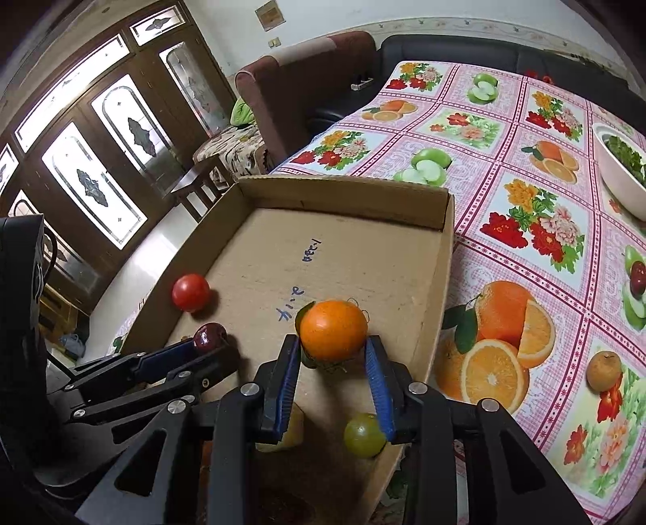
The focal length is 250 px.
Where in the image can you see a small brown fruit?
[604, 370]

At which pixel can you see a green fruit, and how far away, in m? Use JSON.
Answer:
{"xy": [364, 434], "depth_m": 0.100}

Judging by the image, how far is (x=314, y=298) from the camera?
0.17m

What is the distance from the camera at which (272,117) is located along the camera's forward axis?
1029mm

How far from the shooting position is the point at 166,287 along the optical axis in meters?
0.19

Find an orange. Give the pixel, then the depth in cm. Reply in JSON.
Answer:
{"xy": [333, 329], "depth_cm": 11.1}

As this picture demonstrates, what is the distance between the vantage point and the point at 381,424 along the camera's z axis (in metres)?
0.07

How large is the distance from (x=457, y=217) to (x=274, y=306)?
161 millimetres

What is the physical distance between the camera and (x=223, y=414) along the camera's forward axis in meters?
0.06

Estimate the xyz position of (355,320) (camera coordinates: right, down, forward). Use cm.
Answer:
(1.2, 2.0, 11.6)

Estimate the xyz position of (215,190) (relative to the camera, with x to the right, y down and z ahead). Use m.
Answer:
(-0.902, -0.692, 1.739)

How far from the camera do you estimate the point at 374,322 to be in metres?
0.15

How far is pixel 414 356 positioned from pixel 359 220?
0.387ft

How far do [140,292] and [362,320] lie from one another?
2.44 meters

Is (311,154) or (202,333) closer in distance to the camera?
(202,333)

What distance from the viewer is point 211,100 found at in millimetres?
2232

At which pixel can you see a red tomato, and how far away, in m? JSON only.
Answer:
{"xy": [191, 292], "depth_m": 0.175}

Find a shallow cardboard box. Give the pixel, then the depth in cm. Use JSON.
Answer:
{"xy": [343, 188], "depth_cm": 18.8}

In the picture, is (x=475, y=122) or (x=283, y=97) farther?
(x=283, y=97)

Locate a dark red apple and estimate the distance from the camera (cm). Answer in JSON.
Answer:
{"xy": [209, 337], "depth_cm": 14.8}

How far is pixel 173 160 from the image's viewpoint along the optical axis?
2272mm

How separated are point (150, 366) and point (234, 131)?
2.50 meters

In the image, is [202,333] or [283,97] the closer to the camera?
[202,333]
